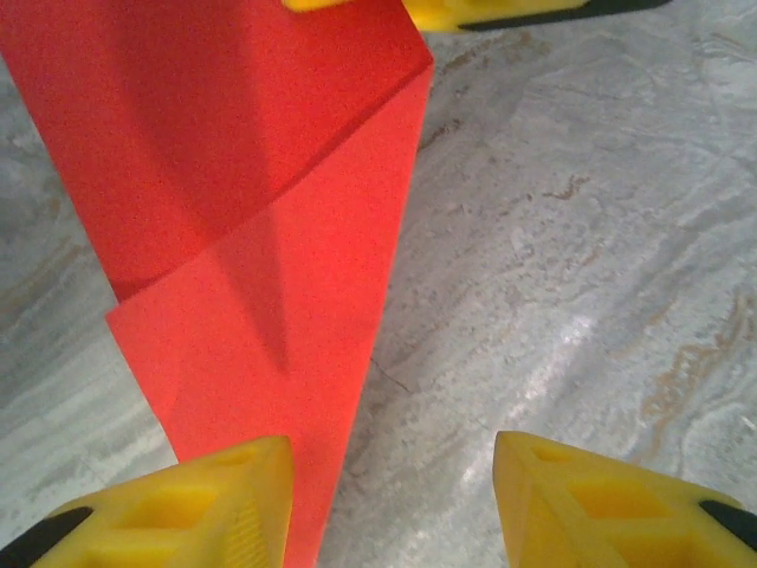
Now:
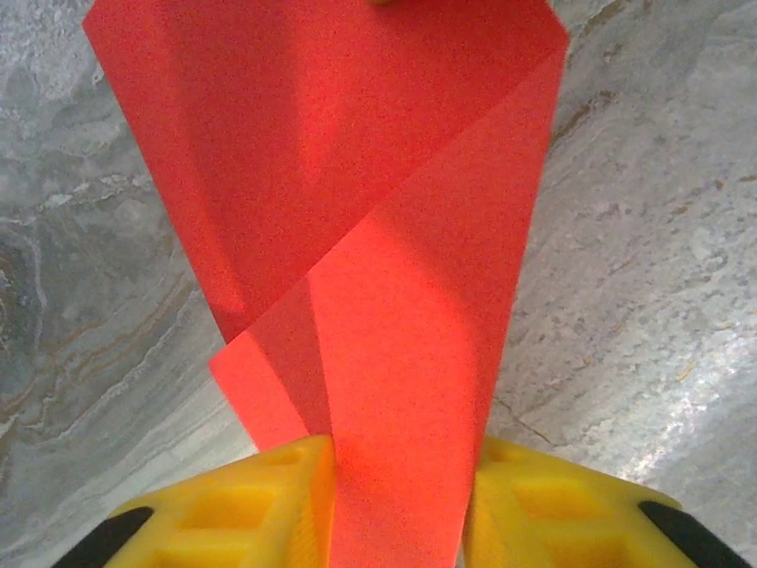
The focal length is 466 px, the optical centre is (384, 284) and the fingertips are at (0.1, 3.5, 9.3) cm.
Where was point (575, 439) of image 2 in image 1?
[427, 387]
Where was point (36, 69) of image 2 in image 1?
out of view
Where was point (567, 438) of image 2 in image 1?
[420, 386]
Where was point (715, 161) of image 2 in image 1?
[527, 180]
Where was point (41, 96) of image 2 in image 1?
out of view
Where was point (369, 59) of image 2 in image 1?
[286, 57]
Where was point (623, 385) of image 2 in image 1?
[463, 343]
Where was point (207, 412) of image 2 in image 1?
[89, 375]
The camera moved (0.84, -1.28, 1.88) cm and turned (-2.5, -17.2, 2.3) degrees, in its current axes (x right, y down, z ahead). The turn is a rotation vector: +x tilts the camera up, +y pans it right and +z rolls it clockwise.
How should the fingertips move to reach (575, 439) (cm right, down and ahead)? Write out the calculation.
Match in image 1: (427, 387)
Lens distortion: small
Corrected for the turn = (427, 387) rotated by (2.5, 17.2, -2.3) degrees = (580, 368)
Disparity in y = 368 - 439 = -71 px
Pixels from centre = 368 - 284 = 84 px
Depth = (focal length * move down - pixels from centre * move ahead) / disparity = (466 * (-1.28) - 84 * 1.88) / (-71) = (-596.48 - 157.92) / (-71) = -754.4 / (-71) = 10.6 cm
Right of the camera = (x - centre x) * depth / focal length = (575 - 384) * 10.6 / 466 = 4.3 cm
Down from the camera = (y - centre y) * depth / focal length = (439 - 284) * 10.6 / 466 = 3.5 cm
From the fingertips = (right, down, depth) - fingertips = (4.3, 3.5, 10.6) - (0.1, 3.5, 9.3) = (4.2, 0.0, 1.3) cm
Between the fingers? maybe
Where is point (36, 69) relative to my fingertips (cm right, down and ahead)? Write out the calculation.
Match in image 1: out of view, so can't triangulate
Estimated depth ~ 13.2 cm
Right of the camera ~ -10.0 cm
Down from the camera ~ -6.2 cm
From the fingertips = (right, down, depth) - fingertips = (-10.0, -6.2, 13.2) - (0.1, 3.5, 9.3) = (-10.1, -9.7, 3.9) cm
Between the fingers? no
